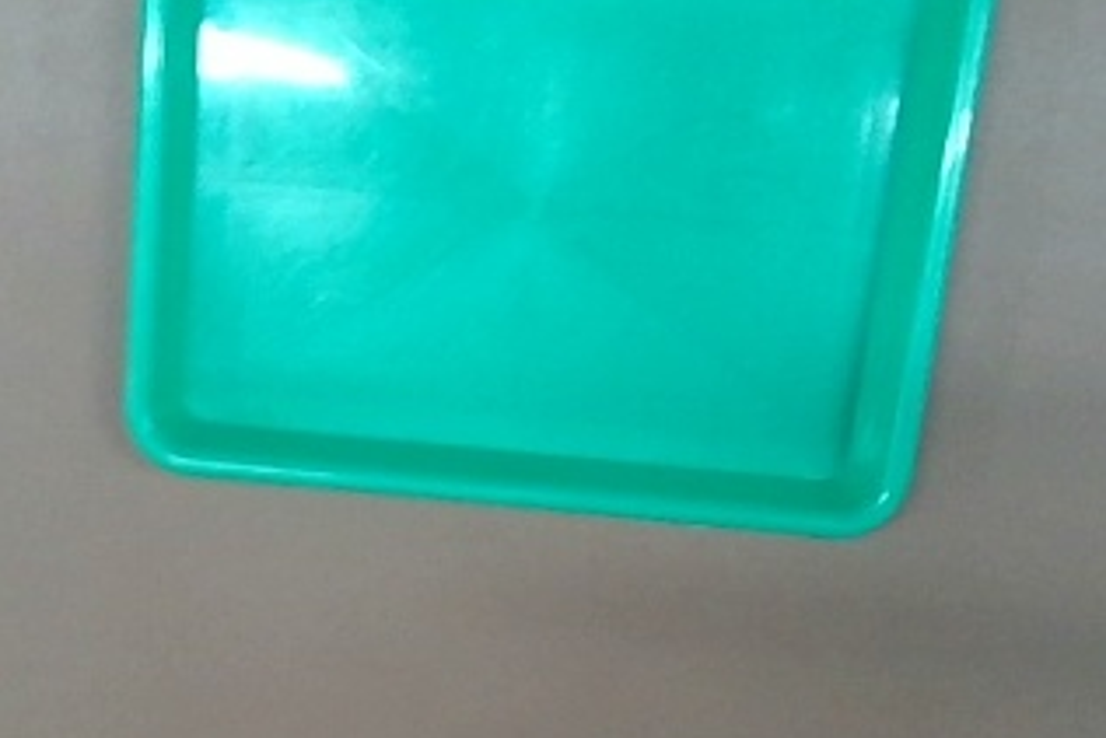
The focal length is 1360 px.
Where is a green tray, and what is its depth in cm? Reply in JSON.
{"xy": [551, 187], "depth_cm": 57.8}
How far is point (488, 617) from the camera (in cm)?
62.5
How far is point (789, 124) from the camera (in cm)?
56.7
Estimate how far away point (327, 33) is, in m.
0.567
